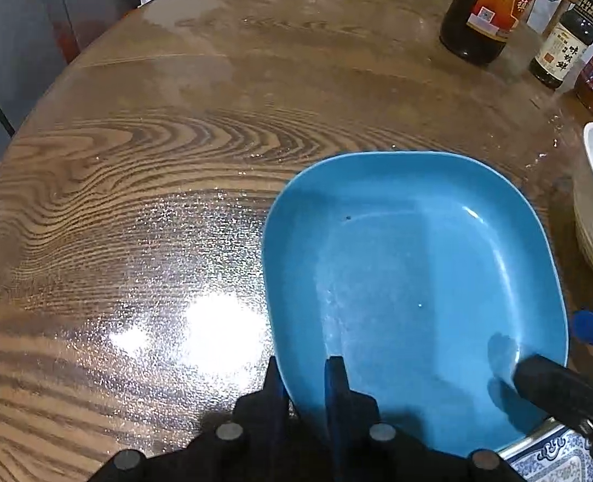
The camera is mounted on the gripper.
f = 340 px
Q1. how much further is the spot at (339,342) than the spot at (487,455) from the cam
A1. 6.8 centimeters.

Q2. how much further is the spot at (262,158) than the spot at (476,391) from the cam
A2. 5.7 centimeters.

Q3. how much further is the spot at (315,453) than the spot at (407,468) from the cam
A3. 5.2 centimeters.

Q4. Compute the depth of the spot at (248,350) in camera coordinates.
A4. 12.6 centimeters.

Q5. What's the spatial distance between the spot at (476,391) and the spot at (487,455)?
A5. 6.4 centimeters.

